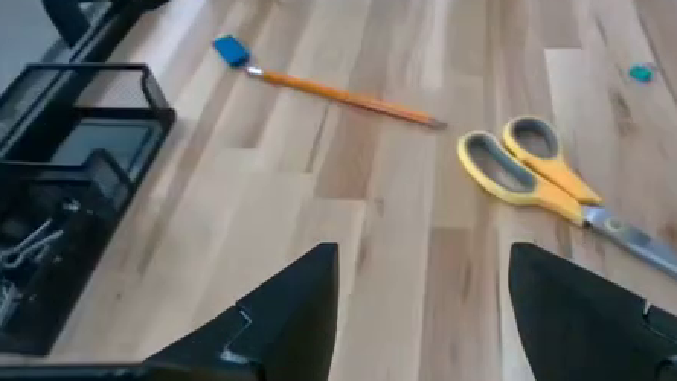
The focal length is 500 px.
1. i need the depth for the pencil at pixel (342, 96)
Measure in cm.
40.0
2. Q: distance between the pencil at pixel (342, 96) and the blue eraser at pixel (232, 52)? Measure in cm.
12.5
3. How far away does point (67, 323) sit from the point where this was shot? Measure in cm.
31.1
4. For this image, determine the depth of the blue eraser at pixel (232, 52). Measure in cm.
45.7
5. How far back from the lens is point (205, 208)? Measure in cm.
35.2
